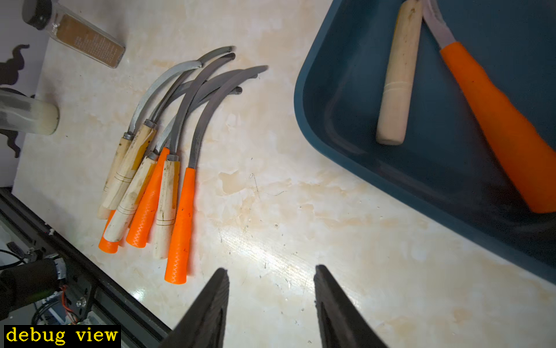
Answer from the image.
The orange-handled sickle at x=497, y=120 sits 0.214 m from the gripper's fingertips.
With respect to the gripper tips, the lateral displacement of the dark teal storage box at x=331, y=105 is 0.064 m right.
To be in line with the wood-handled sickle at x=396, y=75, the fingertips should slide 0.114 m right.
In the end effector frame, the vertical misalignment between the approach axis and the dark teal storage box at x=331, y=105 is 0.050 m up.
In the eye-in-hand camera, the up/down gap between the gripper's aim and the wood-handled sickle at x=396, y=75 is 0.080 m up.
